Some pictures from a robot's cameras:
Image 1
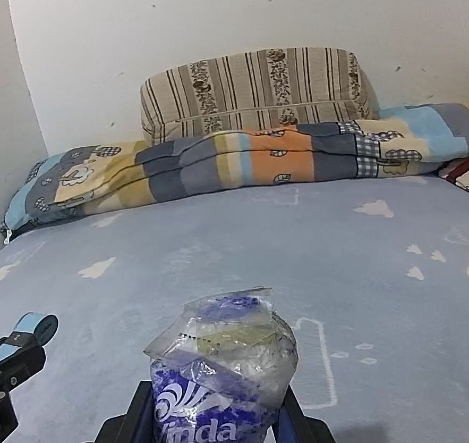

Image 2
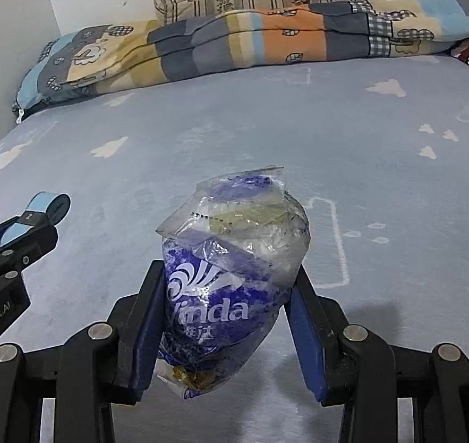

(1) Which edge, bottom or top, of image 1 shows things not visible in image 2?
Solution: top
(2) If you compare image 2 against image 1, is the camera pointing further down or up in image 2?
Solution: down
